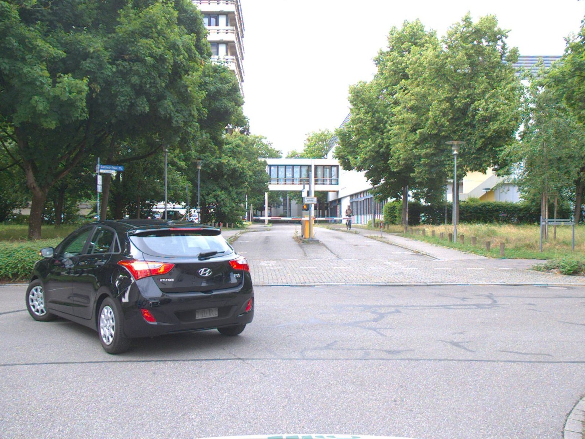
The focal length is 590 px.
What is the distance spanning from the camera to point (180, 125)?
2056cm

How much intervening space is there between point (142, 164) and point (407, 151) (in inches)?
670

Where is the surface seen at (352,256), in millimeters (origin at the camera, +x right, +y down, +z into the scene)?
(2093, 1231, 20567)

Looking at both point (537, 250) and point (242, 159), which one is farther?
point (242, 159)

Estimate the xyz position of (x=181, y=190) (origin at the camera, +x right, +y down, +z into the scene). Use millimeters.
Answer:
(-8249, -2066, 43847)

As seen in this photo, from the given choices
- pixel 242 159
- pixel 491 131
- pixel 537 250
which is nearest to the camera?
pixel 537 250

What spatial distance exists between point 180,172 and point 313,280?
33.5 m

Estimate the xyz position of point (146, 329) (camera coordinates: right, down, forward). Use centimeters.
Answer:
(-150, 108, 605)

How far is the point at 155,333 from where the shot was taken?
625cm

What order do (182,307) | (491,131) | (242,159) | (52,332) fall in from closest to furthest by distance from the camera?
(182,307) → (52,332) → (491,131) → (242,159)

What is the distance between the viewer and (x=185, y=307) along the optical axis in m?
6.21

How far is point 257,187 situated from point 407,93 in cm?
1869

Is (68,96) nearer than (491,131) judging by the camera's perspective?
Yes

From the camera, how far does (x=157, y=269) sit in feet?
20.8

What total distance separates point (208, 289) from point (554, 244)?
1952 cm

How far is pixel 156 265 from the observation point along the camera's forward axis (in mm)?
6373

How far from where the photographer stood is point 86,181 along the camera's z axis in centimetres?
3741

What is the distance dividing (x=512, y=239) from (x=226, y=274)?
20.8 metres

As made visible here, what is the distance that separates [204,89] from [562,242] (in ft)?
51.6

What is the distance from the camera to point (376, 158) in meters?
39.0

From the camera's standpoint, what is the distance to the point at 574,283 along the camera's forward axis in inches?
579

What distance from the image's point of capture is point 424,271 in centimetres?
1671

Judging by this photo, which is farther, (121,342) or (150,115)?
(150,115)
